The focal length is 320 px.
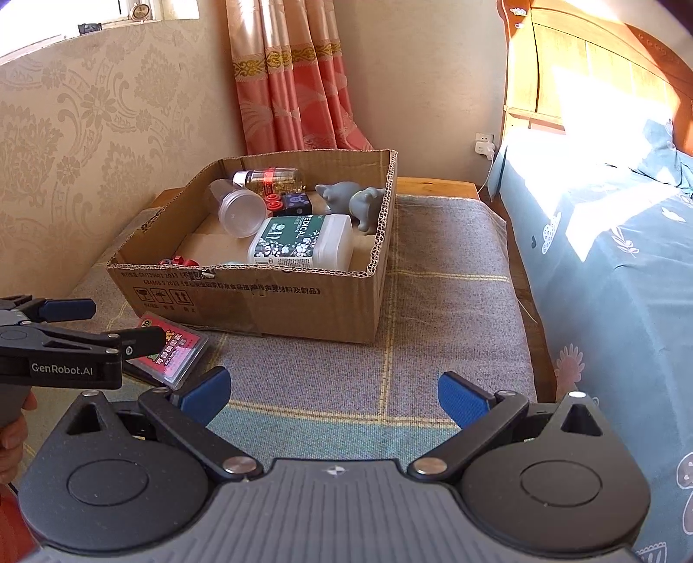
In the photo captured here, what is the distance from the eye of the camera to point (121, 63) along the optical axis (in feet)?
1.18

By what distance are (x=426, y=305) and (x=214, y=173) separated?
0.34 m

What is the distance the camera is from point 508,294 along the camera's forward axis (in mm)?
285

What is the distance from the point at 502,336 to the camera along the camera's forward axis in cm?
25.3

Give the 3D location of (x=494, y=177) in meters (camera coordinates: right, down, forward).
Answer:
(0.659, -0.493, 1.148)

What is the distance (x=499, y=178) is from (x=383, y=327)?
3.862 ft

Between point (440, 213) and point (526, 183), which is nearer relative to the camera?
point (440, 213)

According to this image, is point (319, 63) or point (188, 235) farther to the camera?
point (319, 63)

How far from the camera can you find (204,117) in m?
0.67

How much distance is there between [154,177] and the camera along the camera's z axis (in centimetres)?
54.0

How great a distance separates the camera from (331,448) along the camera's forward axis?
0.20m

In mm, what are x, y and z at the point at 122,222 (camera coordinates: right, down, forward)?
(-376, -132, 470)

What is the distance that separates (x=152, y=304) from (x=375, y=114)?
4.316 feet

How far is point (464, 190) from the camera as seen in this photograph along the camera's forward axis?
433 mm

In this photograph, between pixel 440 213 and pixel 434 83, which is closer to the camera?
pixel 440 213

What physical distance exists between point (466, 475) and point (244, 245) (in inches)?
13.05

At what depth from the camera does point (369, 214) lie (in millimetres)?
321
